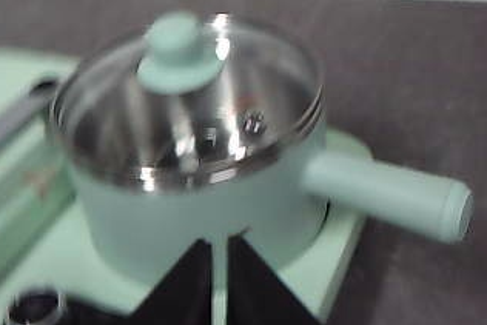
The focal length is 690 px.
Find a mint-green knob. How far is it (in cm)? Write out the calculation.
Position in the image: (181, 62)
Endpoints: (138, 70), (211, 38)
Span in pixels = sqrt((211 - 138)^2 + (70 - 38)^2) = 80 px
Physical span ≈ 4.6 cm
Distance = focal length * physical span / span in pixels = 690 * 4.6 / 80 = 39.7 cm
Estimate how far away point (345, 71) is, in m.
0.654
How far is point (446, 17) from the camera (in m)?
0.709
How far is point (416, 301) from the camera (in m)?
0.430
